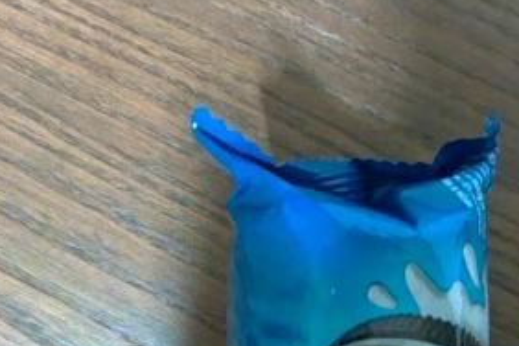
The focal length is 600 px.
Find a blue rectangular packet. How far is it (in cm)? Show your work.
Position in the image: (357, 282)
Opposite edges: (229, 304), (487, 311)
Size in pixels = sqrt((487 - 229)^2 + (311 - 304)^2) = 258 px
Real size: about 4.0 cm
Distance = focal length * real size / size in pixels = 600 * 4.0 / 258 = 9.3 cm
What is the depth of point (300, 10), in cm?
13.2
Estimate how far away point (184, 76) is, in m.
0.129
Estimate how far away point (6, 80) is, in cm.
12.8
